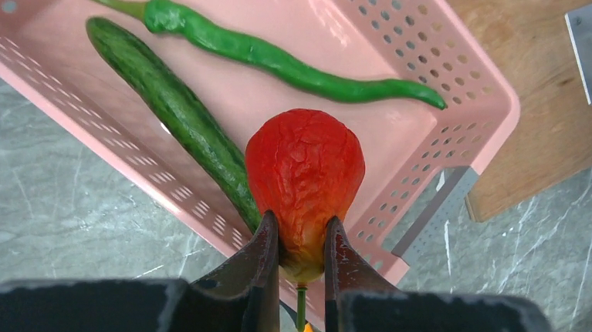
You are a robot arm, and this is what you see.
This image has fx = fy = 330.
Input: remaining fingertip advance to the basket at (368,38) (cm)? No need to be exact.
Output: 20 cm
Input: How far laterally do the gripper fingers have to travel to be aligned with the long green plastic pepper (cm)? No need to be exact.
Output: 10 cm to the left
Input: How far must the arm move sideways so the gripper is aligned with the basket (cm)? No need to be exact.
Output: 4 cm to the right
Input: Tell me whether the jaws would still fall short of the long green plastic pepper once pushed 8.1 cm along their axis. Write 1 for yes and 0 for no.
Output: 1
